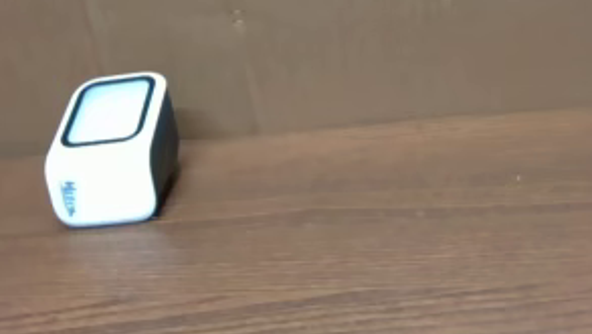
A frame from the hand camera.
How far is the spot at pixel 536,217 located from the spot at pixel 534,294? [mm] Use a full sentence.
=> Between the spot at pixel 536,217 and the spot at pixel 534,294, the distance is 84 mm.
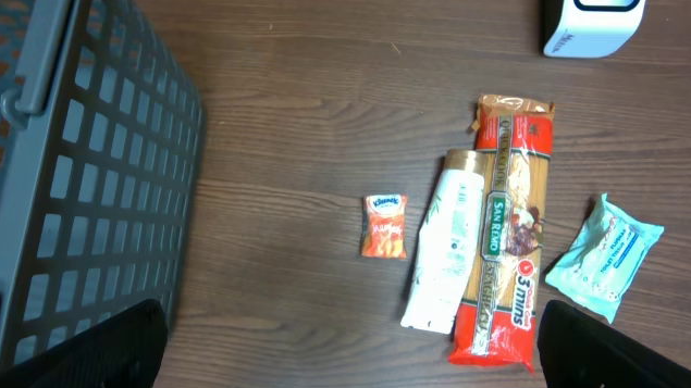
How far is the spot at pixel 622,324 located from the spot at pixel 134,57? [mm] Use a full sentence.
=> Between the spot at pixel 622,324 and the spot at pixel 134,57, the distance is 571 mm.
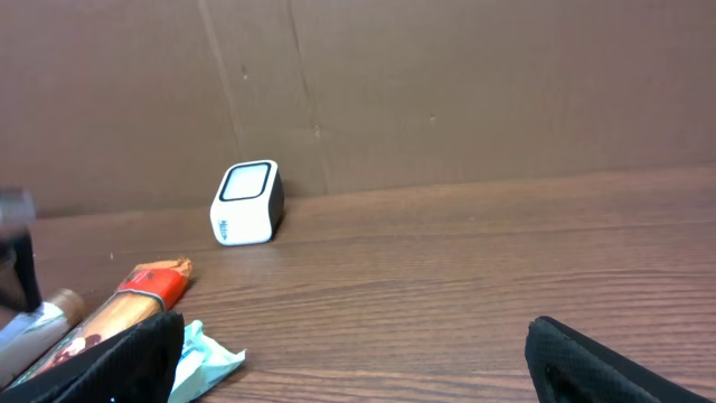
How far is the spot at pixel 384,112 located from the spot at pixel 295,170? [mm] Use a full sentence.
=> Between the spot at pixel 384,112 and the spot at pixel 295,170, the distance is 193 mm.
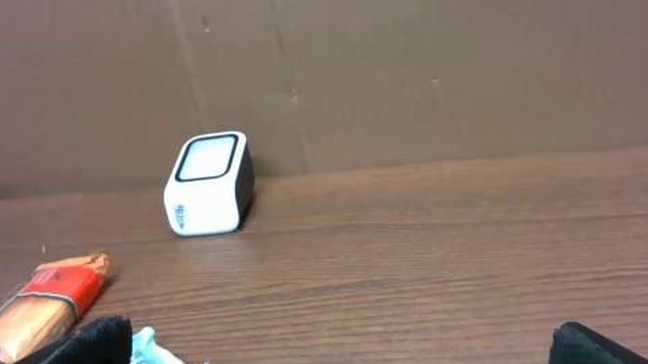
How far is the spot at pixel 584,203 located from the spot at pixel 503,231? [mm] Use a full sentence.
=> Between the spot at pixel 584,203 and the spot at pixel 503,231, the distance is 101 mm.
